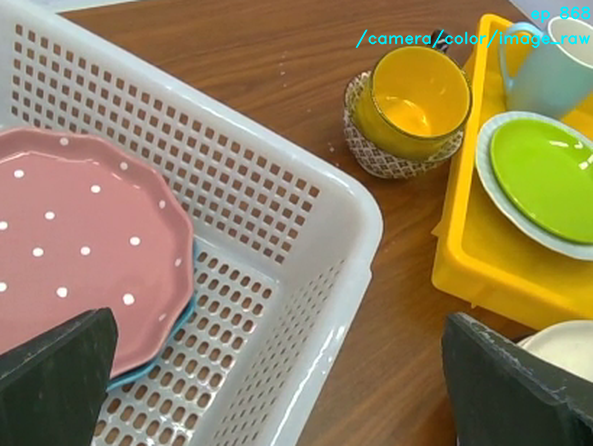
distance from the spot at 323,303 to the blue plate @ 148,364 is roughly 11.7 centimeters
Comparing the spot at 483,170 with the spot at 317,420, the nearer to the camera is the spot at 317,420.
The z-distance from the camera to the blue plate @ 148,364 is 35.3 centimeters.
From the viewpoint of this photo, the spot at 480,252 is 51.6 centimeters away.
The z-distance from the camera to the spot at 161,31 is 57.7 centimeters.
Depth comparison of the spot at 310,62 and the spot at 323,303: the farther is the spot at 310,62.
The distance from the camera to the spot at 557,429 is 8.1 centimeters.
